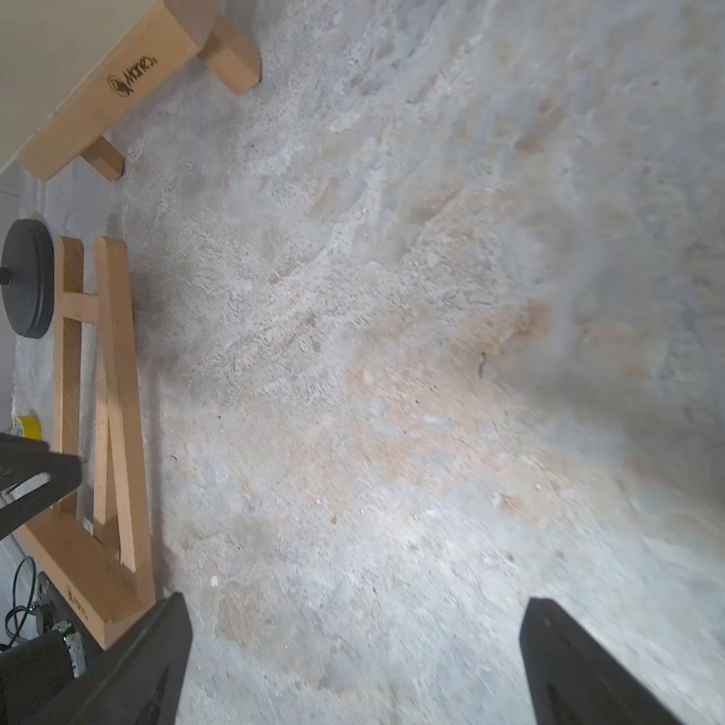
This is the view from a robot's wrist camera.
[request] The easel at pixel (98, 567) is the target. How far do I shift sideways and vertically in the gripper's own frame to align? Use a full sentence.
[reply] The sideways and vertical offset from the gripper's axis to the easel at pixel (98, 567) is 0.205 m to the left and 0.180 m down.
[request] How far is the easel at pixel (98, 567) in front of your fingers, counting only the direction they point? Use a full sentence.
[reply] The axial distance from the jaws to the easel at pixel (98, 567) is 0.161 m.
